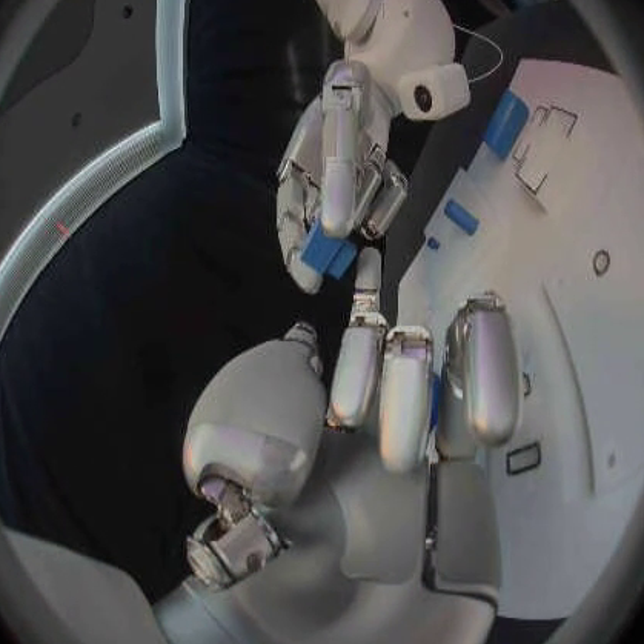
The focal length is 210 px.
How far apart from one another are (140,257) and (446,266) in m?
1.086

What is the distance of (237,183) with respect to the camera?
101.5 cm

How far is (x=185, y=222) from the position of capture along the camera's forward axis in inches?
32.56

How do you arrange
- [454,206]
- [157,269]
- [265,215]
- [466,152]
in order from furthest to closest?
1. [265,215]
2. [157,269]
3. [466,152]
4. [454,206]

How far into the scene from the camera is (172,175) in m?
0.937

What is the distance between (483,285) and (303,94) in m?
1.050

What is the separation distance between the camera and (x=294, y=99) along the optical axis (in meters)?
0.771

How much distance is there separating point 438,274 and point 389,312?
0.463 feet

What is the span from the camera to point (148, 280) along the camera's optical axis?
0.660 metres

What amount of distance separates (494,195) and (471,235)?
4.7 centimetres

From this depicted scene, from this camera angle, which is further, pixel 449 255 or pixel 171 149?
pixel 171 149

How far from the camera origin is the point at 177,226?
0.805 metres

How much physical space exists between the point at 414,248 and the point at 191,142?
5.541ft

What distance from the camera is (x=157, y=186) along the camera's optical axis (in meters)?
0.878

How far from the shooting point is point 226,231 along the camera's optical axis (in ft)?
2.828

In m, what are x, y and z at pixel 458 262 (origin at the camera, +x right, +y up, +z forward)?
(0.162, 0.055, 0.208)

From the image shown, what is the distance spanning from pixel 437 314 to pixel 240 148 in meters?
1.344

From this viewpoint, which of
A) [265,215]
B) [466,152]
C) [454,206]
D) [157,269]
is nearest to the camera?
[454,206]

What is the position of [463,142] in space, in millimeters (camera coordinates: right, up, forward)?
(250, 248, 255)

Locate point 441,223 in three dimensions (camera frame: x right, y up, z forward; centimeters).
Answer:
(18.6, 12.0, 27.2)

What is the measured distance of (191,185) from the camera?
0.935 metres

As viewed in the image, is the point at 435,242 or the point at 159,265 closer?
the point at 435,242

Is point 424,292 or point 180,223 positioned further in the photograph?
point 180,223
